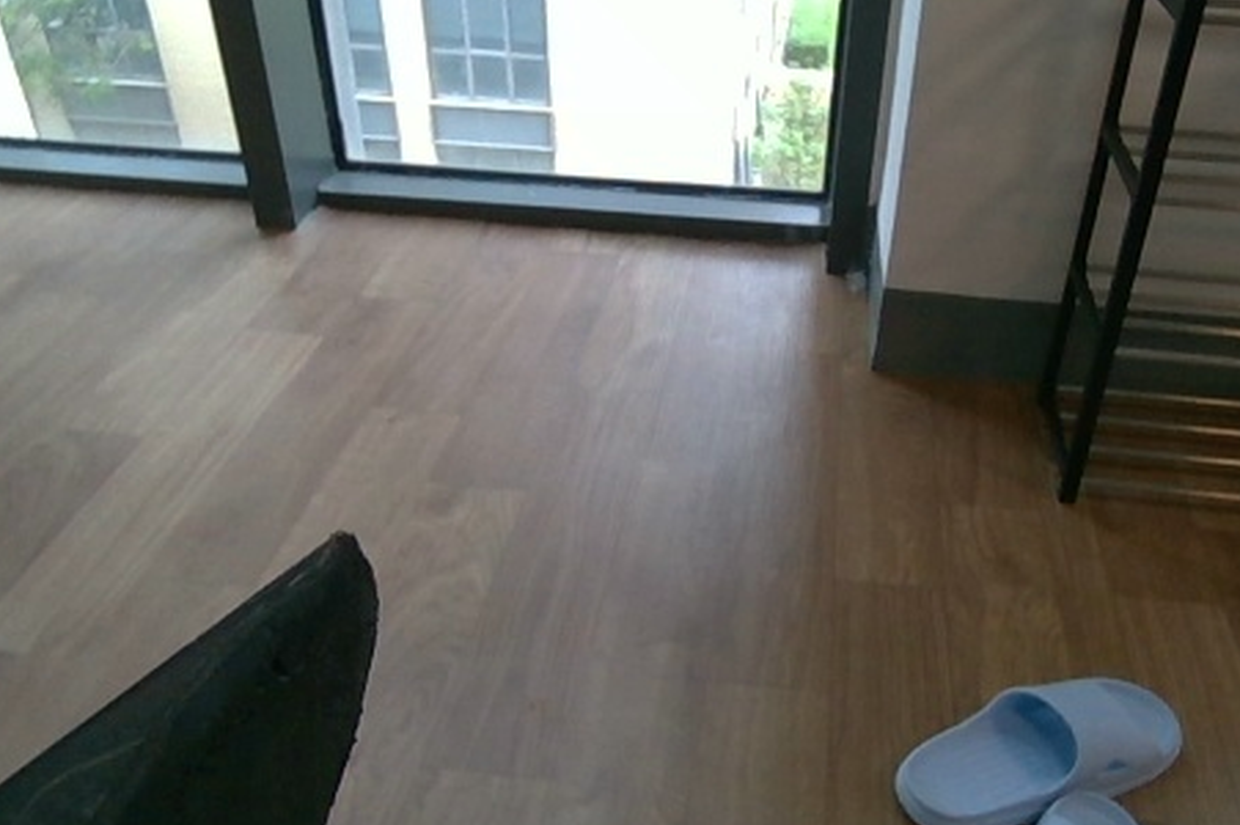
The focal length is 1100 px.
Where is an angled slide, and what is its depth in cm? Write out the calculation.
Position in the image: (1046, 741)
Edges: (1014, 688), (1051, 800)
Size in the image = √((1051 - 1014)² + (800 - 688)²) = 118 px
Physical size ≈ 7.8 cm
Distance = focal length × physical size / size in the image = 1100 × 7.8 / 118 = 72.7 cm
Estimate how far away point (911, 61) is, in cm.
101.1
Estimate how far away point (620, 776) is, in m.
0.74
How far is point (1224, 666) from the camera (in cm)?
81.7
